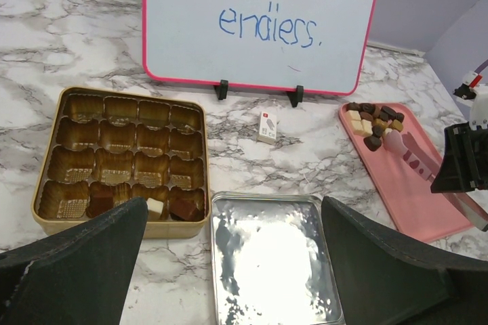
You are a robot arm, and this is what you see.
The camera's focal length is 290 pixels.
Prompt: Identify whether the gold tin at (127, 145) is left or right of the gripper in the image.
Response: left

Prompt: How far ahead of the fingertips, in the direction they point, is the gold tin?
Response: ~0.194 m

